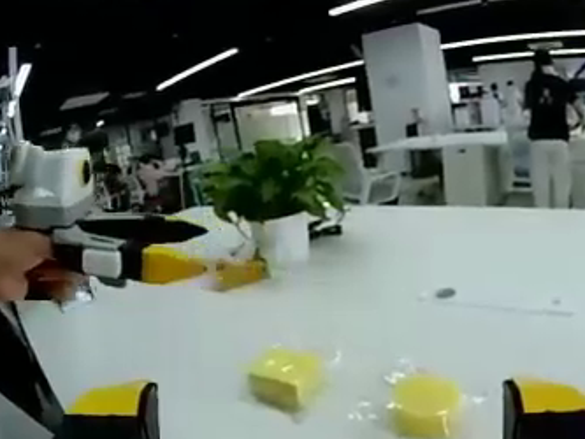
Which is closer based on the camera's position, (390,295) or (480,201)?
(390,295)

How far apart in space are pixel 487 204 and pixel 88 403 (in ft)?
11.35

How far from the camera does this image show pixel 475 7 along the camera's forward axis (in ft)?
15.22

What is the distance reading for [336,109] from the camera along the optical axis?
225.63 inches

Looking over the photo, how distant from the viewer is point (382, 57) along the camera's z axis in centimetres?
540.5

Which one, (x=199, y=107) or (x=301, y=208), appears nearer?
(x=301, y=208)

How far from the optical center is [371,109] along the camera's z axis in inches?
222.77

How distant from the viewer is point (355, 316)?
2.090ft

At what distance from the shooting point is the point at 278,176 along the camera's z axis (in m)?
0.88

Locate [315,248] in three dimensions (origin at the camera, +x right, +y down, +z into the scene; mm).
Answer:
(64, 82, 1048)

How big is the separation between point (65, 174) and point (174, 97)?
6.37 m

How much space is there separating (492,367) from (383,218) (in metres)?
0.82

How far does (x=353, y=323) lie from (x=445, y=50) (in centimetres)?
643.3

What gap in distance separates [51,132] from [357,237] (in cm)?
621.4

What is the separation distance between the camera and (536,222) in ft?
2.87

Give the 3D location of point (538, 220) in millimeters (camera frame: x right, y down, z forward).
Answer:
(687, 1, 880)

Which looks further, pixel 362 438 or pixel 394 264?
pixel 394 264

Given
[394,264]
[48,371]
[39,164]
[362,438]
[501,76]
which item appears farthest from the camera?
[501,76]

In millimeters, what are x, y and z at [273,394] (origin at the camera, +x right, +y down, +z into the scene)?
(-30, 232, 455)

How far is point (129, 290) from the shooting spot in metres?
0.99

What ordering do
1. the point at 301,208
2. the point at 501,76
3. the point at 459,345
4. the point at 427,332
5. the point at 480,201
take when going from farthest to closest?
the point at 501,76 → the point at 480,201 → the point at 301,208 → the point at 427,332 → the point at 459,345

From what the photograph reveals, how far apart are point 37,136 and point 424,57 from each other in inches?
254.76

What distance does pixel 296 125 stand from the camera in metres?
5.88
